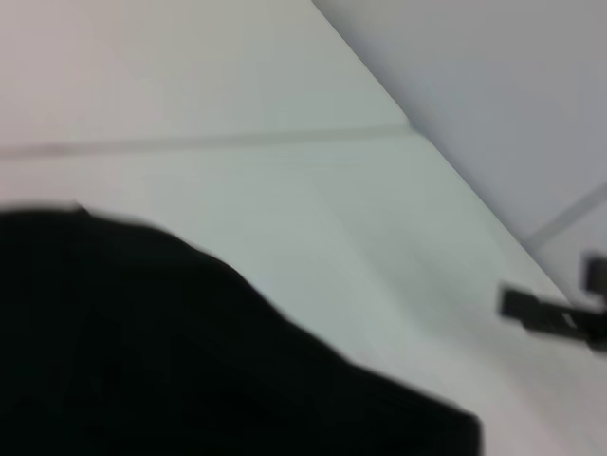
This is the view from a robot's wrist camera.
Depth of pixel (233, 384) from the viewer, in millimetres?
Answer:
303 mm
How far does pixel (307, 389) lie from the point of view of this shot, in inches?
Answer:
13.0 in
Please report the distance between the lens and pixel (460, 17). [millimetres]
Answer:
639 mm
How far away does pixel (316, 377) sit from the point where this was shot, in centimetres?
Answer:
34.0 cm
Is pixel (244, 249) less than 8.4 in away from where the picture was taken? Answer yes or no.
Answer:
No
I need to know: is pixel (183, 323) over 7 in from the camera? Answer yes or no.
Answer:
Yes
